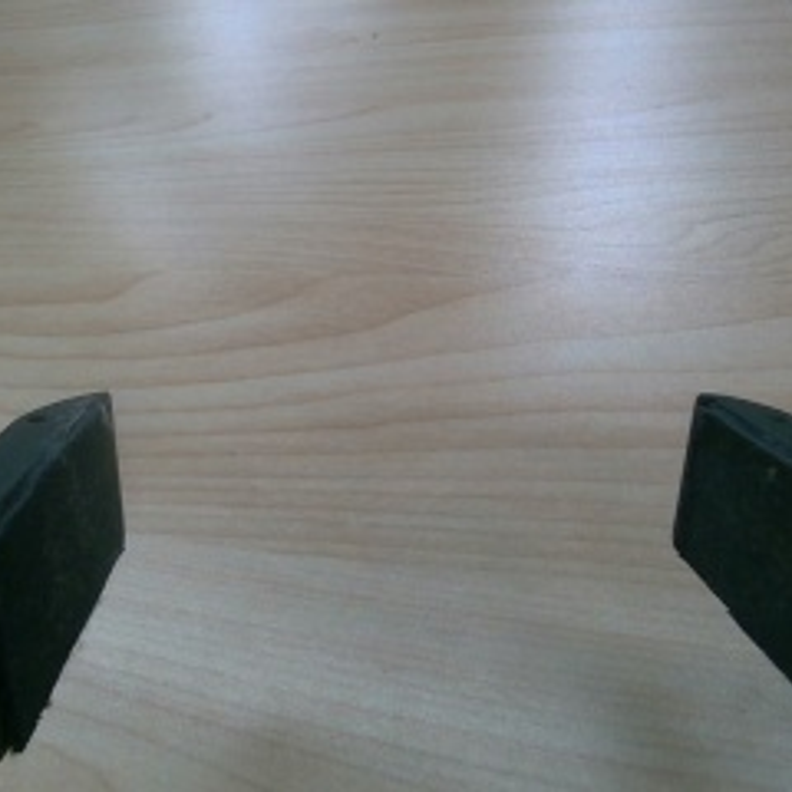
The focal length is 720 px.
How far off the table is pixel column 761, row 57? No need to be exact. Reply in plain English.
Its height is 0.00 m.

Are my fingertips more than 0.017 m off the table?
yep

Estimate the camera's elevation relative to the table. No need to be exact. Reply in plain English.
The camera is at 0.12 m.

